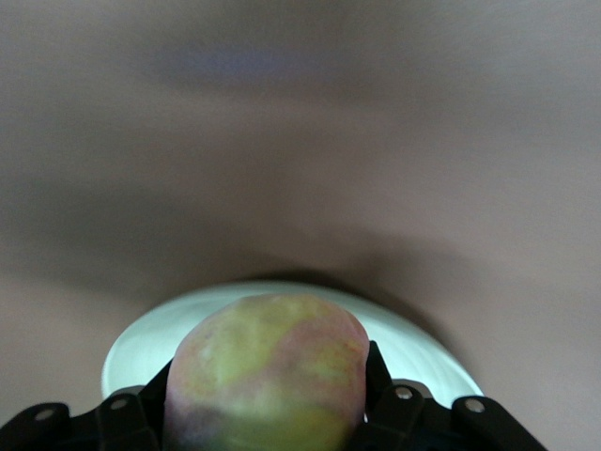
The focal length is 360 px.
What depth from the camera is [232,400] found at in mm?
99

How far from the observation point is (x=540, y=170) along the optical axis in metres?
0.14

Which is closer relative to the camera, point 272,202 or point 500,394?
point 272,202

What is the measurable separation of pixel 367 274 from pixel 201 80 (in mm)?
112

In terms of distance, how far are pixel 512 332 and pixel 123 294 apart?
0.692 feet

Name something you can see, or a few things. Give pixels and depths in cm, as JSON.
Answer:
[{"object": "yellow-green fruit", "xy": [268, 371], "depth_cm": 10.3}]

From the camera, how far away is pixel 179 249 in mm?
184

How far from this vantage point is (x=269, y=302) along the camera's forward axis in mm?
124

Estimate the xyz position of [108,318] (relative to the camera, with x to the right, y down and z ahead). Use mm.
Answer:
(-119, 56, 222)

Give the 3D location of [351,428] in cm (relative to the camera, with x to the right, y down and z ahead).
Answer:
(1.4, 5.8, 10.3)

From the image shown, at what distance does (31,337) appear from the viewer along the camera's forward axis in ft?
0.80

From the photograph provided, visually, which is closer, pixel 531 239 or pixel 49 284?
pixel 531 239

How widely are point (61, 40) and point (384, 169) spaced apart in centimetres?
13.5

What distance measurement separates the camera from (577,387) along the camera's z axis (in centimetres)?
19.5

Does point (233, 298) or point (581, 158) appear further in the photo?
point (233, 298)

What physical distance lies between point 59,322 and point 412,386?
22.3 cm

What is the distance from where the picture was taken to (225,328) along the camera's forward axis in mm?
115

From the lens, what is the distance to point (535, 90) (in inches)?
4.89
